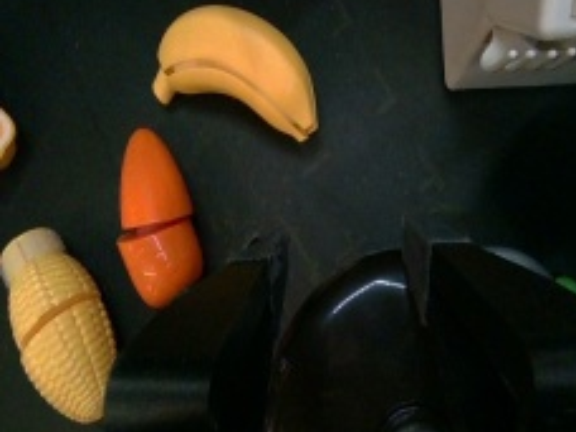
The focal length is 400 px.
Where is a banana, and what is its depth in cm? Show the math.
Position in the image: (233, 51)
Edge pixels: (160, 44), (311, 86)
Size in the image = sqrt((311 - 160)^2 + (86 - 44)^2) = 157 px
Real size: about 8.0 cm
Depth = focal length * real size / size in the image = 400 * 8.0 / 157 = 20.4 cm
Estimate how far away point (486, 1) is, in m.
0.15
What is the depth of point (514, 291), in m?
0.09
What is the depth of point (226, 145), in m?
0.21
